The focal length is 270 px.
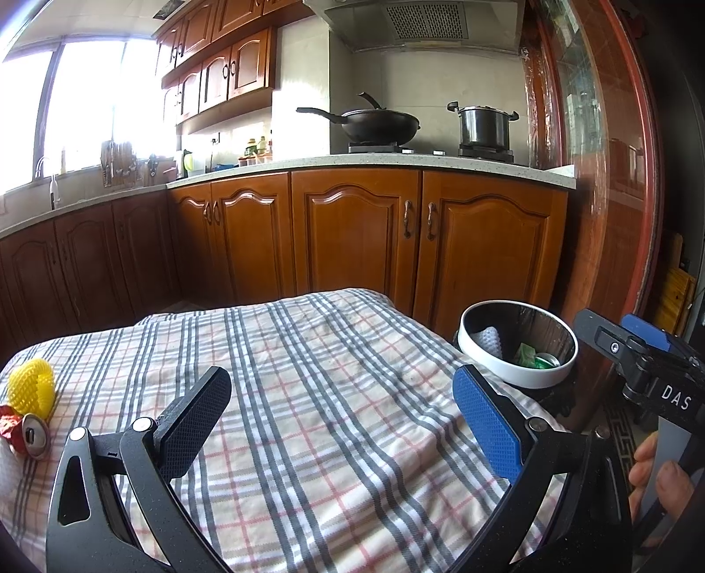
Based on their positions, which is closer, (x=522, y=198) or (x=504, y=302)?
(x=504, y=302)

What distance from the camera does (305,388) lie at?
0.958 feet

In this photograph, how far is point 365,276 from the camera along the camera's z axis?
2.968 feet

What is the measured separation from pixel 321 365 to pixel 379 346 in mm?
87

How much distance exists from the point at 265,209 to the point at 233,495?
0.974 m

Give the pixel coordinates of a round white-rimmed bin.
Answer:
[517, 348]

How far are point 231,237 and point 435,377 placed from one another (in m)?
1.068

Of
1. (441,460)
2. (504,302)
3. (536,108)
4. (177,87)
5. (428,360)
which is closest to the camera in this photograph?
(441,460)

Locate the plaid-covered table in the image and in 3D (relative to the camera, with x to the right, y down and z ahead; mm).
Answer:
(318, 397), at (-23, 117, 279)

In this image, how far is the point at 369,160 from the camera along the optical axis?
0.742 m

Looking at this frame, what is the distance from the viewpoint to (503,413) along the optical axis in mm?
69

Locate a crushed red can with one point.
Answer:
(28, 437)

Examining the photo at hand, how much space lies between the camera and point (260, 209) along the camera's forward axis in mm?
997

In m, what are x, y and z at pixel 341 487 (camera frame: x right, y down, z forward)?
(0.001, 0.157, 0.175)

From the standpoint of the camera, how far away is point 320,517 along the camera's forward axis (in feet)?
0.487

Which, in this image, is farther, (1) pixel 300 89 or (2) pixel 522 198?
(1) pixel 300 89

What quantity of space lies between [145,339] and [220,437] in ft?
0.848

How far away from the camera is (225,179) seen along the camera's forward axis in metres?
1.026

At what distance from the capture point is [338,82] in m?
1.022

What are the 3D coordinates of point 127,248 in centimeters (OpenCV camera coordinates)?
(-111.0, -21.4, 109.8)

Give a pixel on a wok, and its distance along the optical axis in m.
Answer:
(375,123), 0.855 m

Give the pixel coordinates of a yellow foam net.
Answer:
(32,388)
